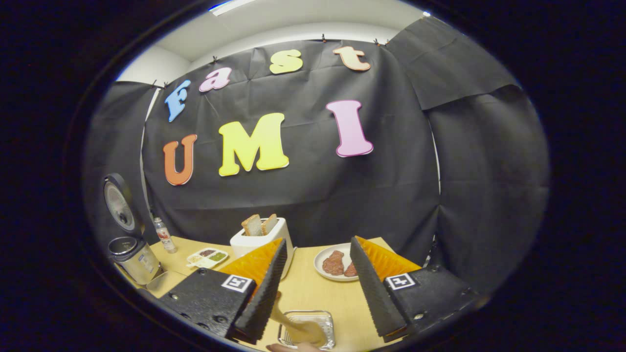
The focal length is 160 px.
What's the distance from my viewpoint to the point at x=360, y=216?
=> 26.1 inches
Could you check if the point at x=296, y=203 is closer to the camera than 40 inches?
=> yep
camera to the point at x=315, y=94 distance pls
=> 26.7 inches
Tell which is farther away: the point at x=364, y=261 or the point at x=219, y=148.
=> the point at x=219, y=148
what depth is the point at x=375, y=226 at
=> 26.1 inches
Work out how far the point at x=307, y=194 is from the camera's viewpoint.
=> 26.3 inches
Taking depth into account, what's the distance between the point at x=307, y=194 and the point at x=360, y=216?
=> 10.4 inches
